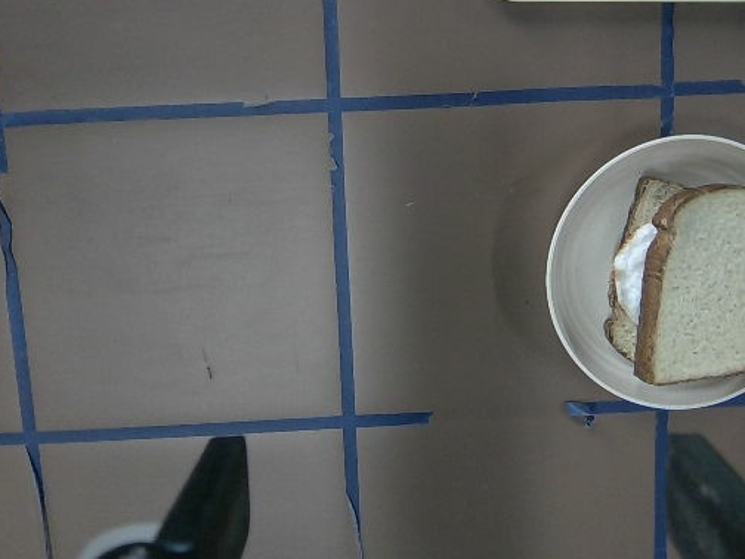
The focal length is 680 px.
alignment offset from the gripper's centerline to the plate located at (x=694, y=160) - 20.1 cm right, 5.5 cm up
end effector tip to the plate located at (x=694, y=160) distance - 39.8 cm
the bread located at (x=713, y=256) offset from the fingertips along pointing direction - 30.7 cm
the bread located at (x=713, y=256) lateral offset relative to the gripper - 20.3 cm right
